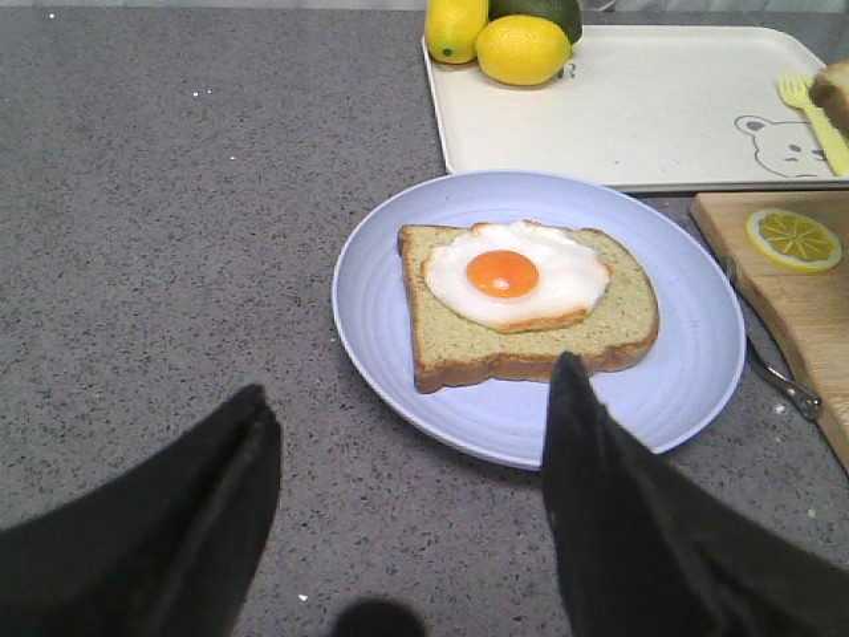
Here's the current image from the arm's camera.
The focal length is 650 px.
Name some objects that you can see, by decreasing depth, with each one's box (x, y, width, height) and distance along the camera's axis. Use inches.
1. white cutting board: [423, 25, 426, 167], 22.4 in
2. yellow lemon: [476, 15, 96, 71], 21.7 in
3. lemon slice: [746, 208, 96, 64], 16.6 in
4. wooden cutting board: [691, 191, 158, 280], 14.9 in
5. fried egg: [422, 220, 188, 113], 14.3 in
6. light blue plate: [332, 171, 412, 299], 13.9 in
7. metal utensil: [719, 256, 103, 166], 13.5 in
8. bread slice: [398, 224, 261, 169], 13.3 in

